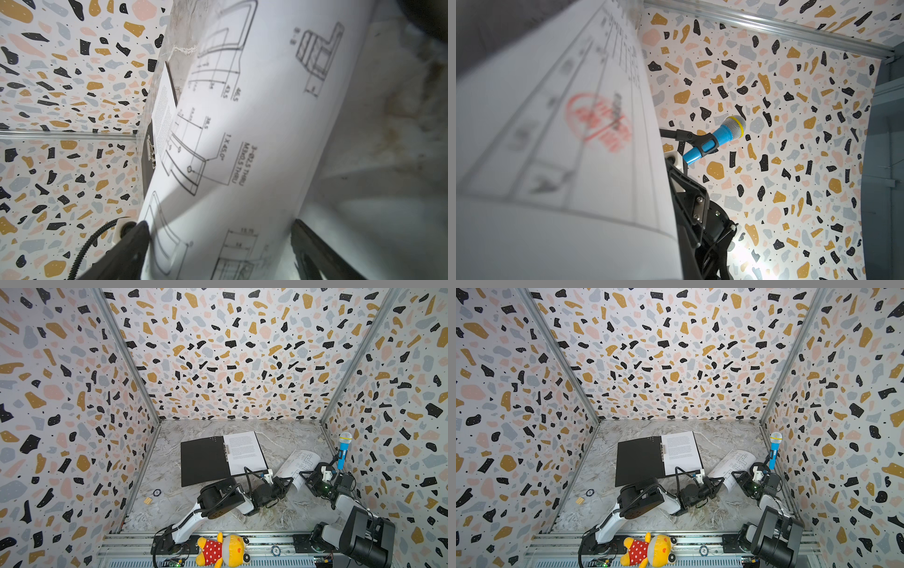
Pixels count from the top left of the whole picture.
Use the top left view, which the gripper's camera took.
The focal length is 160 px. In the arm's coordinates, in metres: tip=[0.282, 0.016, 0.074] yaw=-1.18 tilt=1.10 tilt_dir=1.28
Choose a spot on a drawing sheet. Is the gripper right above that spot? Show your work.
Drawing sheet: pixel (242, 145)
Spot straight below the gripper: (218, 228)
Offset right in the image ≈ 0.032 m
Offset up in the image ≈ 0.044 m
Image right, in the arm's axes = (cos(yaw), sin(yaw)) = (cos(-1.18), sin(-1.18)) = (0.381, -0.925)
Image up, in the arm's axes = (-sin(yaw), cos(yaw)) = (0.925, 0.381)
Move = offset right · image right + offset up · image up = 0.032 · (0.381, -0.925) + 0.044 · (0.925, 0.381) = (0.053, -0.013) m
Goal = tip + move = (0.282, 0.016) + (0.053, -0.013) = (0.335, 0.003) m
Distance to move = √(0.053² + (-0.013)²) = 0.055 m
Lined up (within 0.02 m)? 0.055 ≥ 0.02, so no
